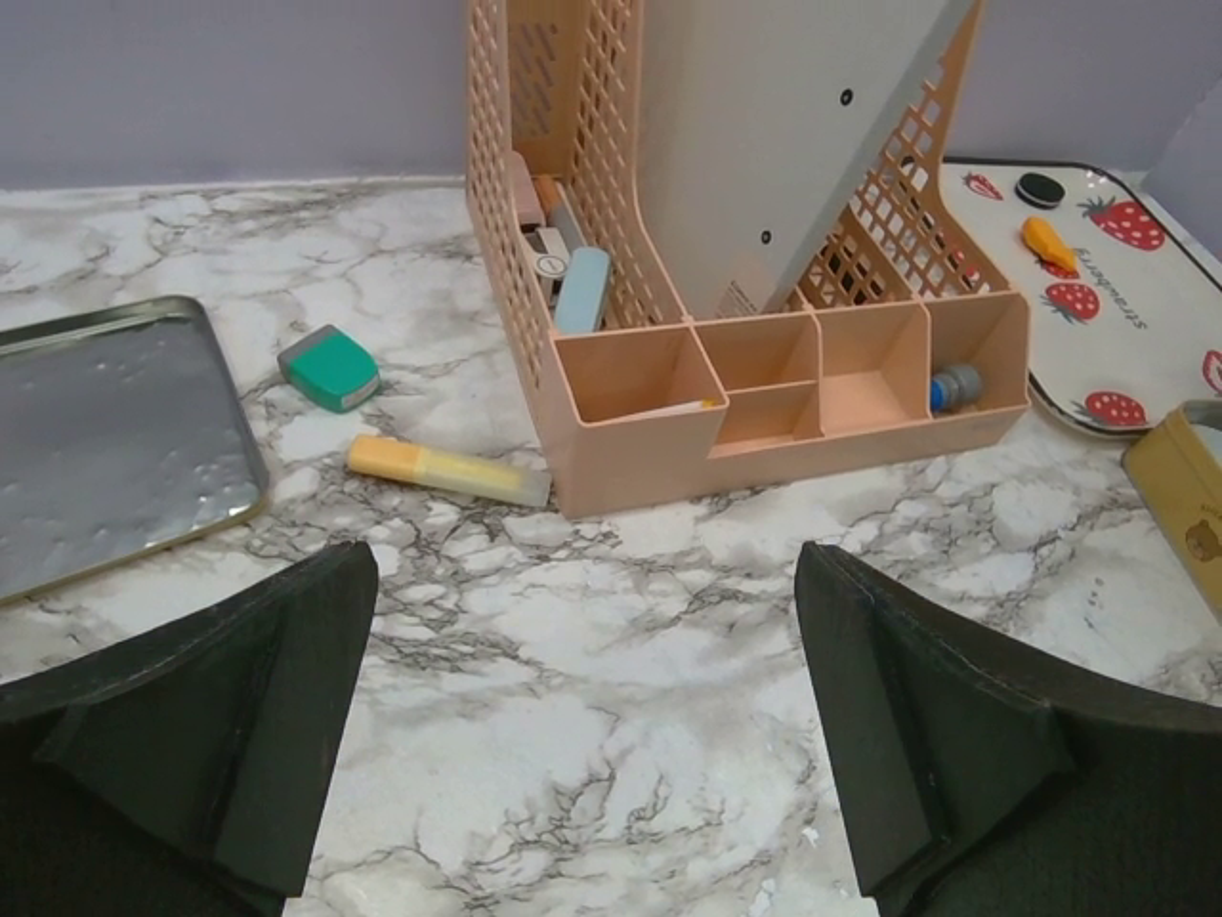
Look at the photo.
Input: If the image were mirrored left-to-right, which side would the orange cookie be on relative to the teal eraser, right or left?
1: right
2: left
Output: 2
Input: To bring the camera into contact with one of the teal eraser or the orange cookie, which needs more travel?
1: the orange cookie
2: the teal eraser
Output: 1
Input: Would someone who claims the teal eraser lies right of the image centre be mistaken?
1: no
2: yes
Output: 2
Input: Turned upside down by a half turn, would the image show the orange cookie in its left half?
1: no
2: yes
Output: 2
